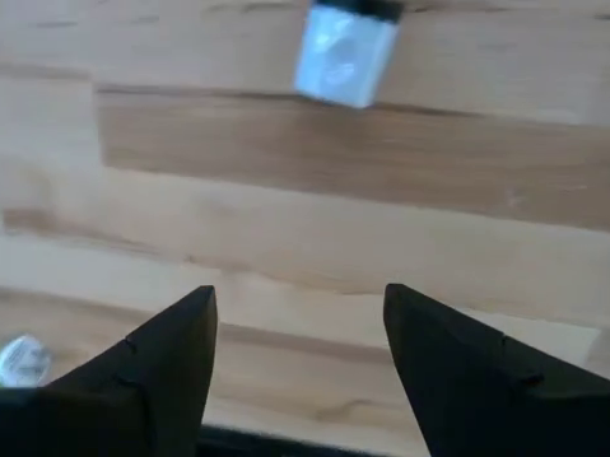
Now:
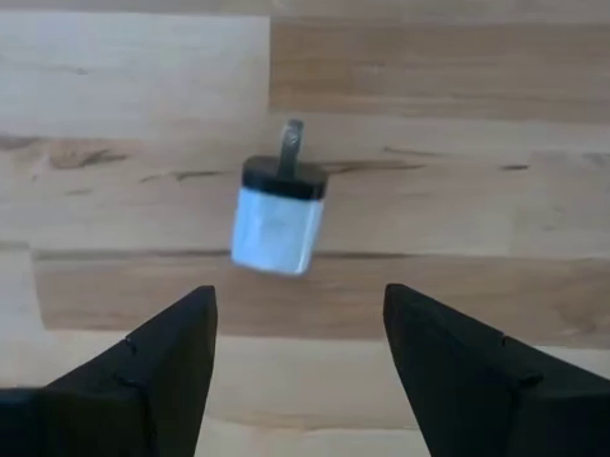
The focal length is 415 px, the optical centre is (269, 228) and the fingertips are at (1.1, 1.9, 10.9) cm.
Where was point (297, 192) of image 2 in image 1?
[371, 8]
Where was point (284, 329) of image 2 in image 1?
[334, 185]
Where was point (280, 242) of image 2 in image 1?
[345, 68]
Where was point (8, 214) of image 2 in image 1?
[73, 40]
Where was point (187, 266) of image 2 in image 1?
[246, 109]
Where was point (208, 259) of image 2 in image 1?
[267, 101]
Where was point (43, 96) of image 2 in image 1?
out of view
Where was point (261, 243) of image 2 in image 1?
[325, 69]
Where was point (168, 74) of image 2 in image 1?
out of view
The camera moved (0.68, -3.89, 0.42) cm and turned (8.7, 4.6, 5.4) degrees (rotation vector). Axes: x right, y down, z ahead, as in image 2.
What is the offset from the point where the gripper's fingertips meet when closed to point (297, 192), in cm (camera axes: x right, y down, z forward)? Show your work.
Same point in image 1: (371, 8)
Lens distortion: small
Corrected for the turn = (371, 8) rotated by (-8.7, -4.6, -5.4) degrees = (314, 79)
Disparity in y = 79 − 192 = -113 px
Pixels from centre = 79 − 228 = -149 px
Depth = (focal length × move down − pixels from centre × move ahead) / disparity = (415 × (-3.89) − (-149) × 0.42) / (-113) = (-1614.35 − (-62.58)) / (-113) = -1551.77 / (-113) = 13.7 cm
Right of the camera = (x − centre x) × depth / focal length = (297 − 269) × 13.7 / 415 = 0.9 cm
Down from the camera = (y − centre y) × depth / focal length = (192 − 228) × 13.7 / 415 = -1.2 cm
From the fingertips = (right, down, depth) − fingertips = (0.9, -1.2, 13.7) − (1.1, 1.9, 10.9) = (-0.2, -3.1, 2.8) cm
Between the fingers? no
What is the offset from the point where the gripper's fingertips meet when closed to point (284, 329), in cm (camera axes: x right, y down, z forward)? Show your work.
Same point in image 1: (334, 185)
Lens distortion: small
Corrected for the turn = (334, 185) rotated by (-8.7, -4.6, -5.4) degrees = (299, 244)
Disparity in y = 244 − 329 = -85 px
Pixels from centre = 244 − 228 = 16 px
Depth = (focal length × move down − pixels from centre × move ahead) / disparity = (415 × (-3.89) − 16 × 0.42) / (-85) = (-1614.35 − 6.72) / (-85) = -1621.07 / (-85) = 19.1 cm
Right of the camera = (x − centre x) × depth / focal length = (284 − 269) × 19.1 / 415 = 0.7 cm
Down from the camera = (y − centre y) × depth / focal length = (329 − 228) × 19.1 / 415 = 4.6 cm
From the fingertips = (right, down, depth) − fingertips = (0.7, 4.6, 19.1) − (1.1, 1.9, 10.9) = (-0.4, 2.7, 8.2) cm
Between the fingers? no
